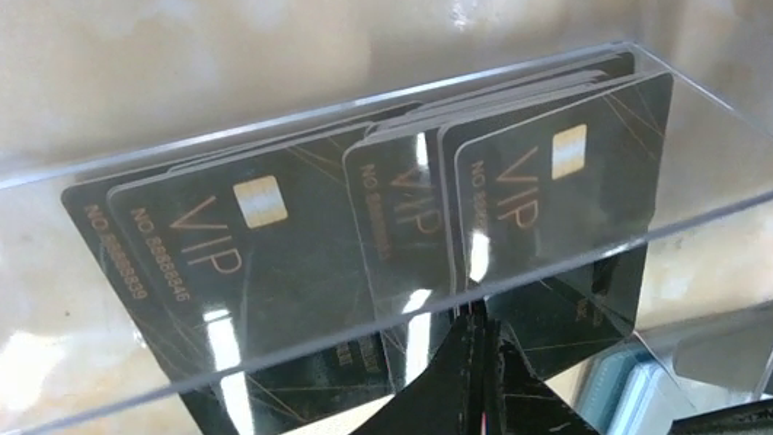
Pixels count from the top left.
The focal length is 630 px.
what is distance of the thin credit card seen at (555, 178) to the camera 150 mm, roughly.
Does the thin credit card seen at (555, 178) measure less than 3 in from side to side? Yes.
